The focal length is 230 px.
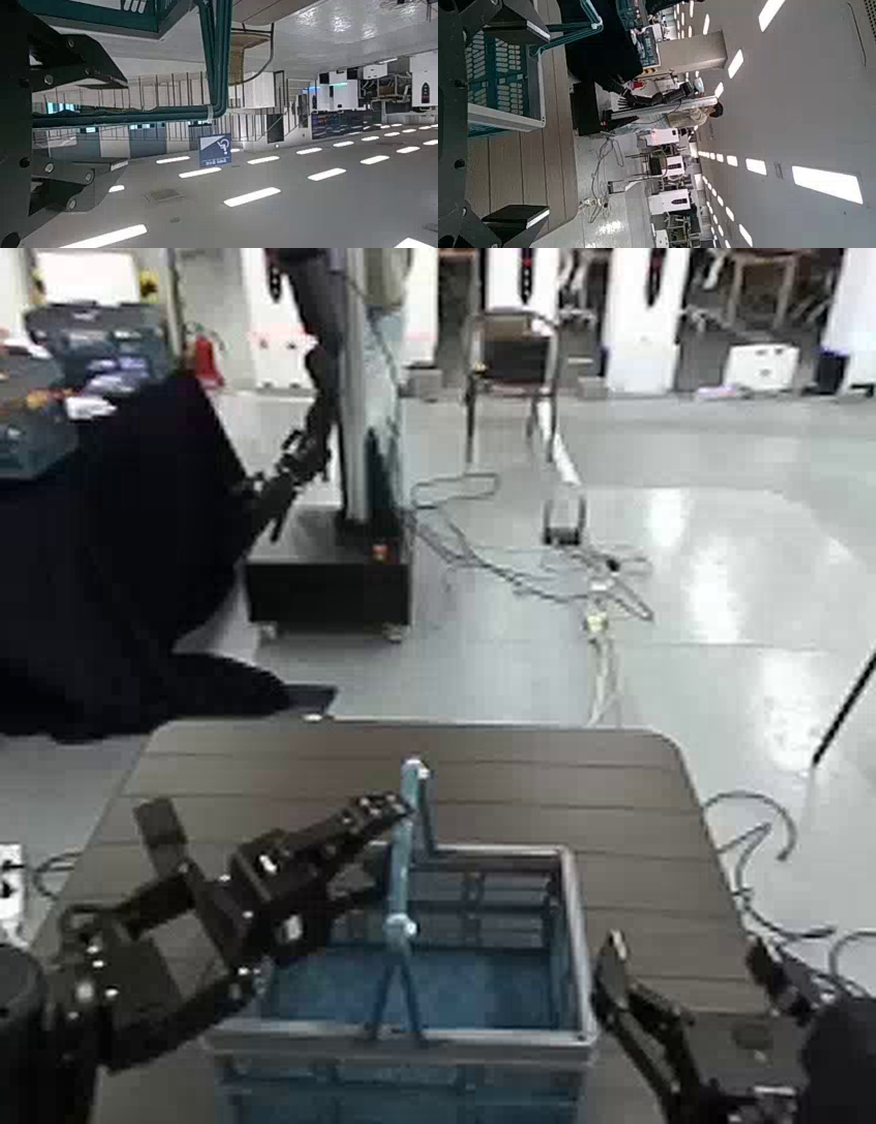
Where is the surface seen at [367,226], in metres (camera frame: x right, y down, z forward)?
(1.994, 1.365, 3.018)

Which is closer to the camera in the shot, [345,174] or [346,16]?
[346,16]

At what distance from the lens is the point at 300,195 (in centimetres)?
410.7

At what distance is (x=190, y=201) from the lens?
419.2cm

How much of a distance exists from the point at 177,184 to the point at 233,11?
4.868m

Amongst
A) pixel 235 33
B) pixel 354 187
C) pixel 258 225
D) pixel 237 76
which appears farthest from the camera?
pixel 354 187

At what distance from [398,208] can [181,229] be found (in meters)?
3.338

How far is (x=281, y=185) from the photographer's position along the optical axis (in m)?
4.668

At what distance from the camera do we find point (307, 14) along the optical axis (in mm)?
2355

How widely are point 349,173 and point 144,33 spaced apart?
18.513 feet

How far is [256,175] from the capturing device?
17.579 ft

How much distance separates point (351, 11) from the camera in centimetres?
234.8

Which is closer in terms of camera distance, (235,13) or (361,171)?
(235,13)

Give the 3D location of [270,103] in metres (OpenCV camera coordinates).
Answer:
(1.270, -0.571, 5.620)

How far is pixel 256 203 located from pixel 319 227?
1141 mm

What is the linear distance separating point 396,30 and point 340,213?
269.3cm

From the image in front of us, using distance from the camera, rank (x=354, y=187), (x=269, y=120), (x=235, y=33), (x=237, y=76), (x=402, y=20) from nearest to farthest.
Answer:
(x=235, y=33) → (x=237, y=76) → (x=402, y=20) → (x=354, y=187) → (x=269, y=120)

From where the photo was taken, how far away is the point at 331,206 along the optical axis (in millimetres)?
3659

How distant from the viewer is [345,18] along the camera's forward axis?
251.4 centimetres

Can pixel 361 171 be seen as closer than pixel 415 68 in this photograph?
No

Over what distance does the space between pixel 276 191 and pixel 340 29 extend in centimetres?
296.5

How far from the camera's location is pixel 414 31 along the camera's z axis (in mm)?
3067

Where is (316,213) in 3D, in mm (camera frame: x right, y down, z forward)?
(1501, 1358, 3479)
